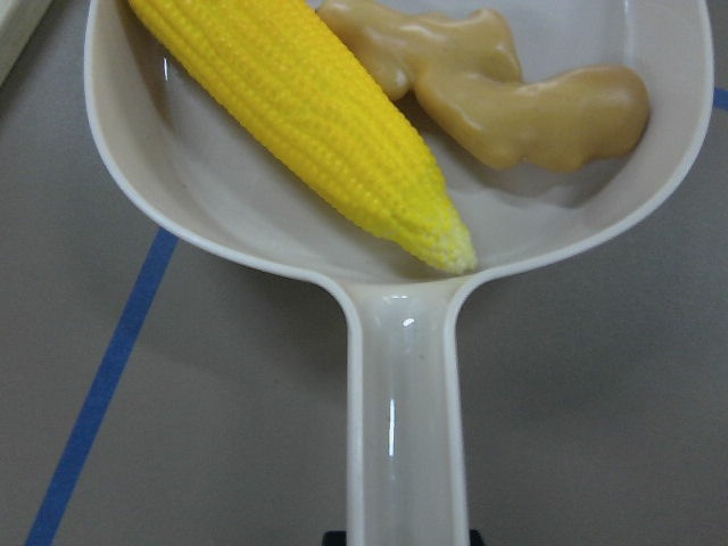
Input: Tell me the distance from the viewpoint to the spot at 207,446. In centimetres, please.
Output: The depth is 21.3 cm.
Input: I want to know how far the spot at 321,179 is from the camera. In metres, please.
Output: The spot at 321,179 sits about 0.192 m away.
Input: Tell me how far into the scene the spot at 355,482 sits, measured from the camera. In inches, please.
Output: Approximately 5.4 in.
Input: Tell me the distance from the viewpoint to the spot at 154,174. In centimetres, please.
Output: I'd say 18.8 cm.
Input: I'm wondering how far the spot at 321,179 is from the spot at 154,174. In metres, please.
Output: Somewhere around 0.059 m.
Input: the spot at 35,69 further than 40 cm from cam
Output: no
